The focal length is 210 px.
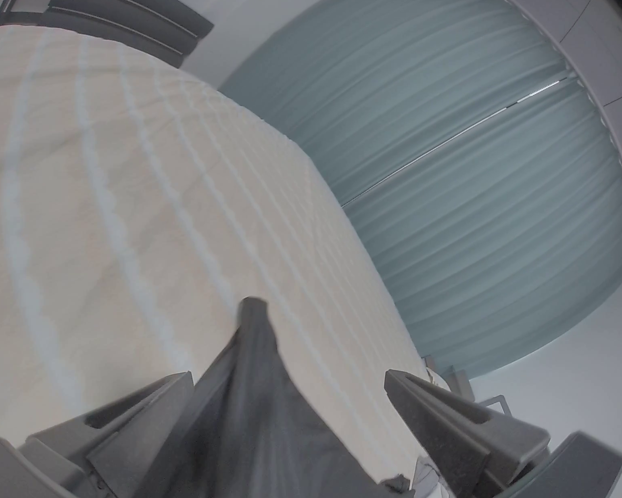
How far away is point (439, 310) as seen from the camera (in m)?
1.376

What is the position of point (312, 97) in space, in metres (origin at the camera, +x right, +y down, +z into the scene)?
(0.035, -1.158, 1.433)

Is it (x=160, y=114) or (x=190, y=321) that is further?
(x=160, y=114)

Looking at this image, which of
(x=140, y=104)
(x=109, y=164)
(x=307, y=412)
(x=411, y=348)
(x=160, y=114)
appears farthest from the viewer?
(x=411, y=348)

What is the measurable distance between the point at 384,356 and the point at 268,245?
0.462m

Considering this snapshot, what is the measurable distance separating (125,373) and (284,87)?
1.967 m

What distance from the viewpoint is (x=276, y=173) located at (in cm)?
53.8

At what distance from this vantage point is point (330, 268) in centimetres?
50.2

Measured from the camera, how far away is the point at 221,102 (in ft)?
1.618

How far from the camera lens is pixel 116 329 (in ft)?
0.319

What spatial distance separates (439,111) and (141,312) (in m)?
1.760

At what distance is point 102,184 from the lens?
0.426ft

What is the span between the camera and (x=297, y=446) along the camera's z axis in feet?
0.489

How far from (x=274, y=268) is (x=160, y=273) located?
0.548 feet

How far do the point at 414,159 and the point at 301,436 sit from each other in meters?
1.548

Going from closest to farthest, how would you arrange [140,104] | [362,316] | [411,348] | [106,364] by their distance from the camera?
[106,364]
[140,104]
[362,316]
[411,348]

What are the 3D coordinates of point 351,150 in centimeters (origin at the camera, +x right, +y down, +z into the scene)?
(28.8, -69.1, 141.9)

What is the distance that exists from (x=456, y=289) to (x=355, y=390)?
54.46 inches

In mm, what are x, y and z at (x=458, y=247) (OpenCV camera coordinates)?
(993, -30, 1282)

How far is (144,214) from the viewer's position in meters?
0.158

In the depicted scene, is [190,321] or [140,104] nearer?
[190,321]

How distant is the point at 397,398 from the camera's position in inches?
3.02

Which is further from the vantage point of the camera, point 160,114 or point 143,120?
point 160,114
